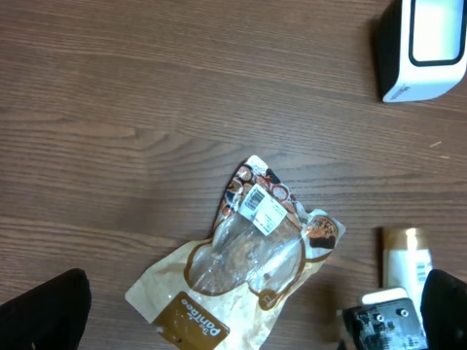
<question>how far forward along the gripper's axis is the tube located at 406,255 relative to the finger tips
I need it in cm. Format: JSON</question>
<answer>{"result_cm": 22.2}</answer>
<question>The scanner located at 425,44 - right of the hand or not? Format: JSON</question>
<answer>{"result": true}</answer>
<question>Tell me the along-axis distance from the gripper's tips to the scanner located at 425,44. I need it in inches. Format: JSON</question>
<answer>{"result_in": 12.7}</answer>
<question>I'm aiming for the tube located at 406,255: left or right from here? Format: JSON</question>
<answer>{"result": "right"}</answer>
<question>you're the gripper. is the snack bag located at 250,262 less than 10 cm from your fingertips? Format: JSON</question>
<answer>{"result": false}</answer>
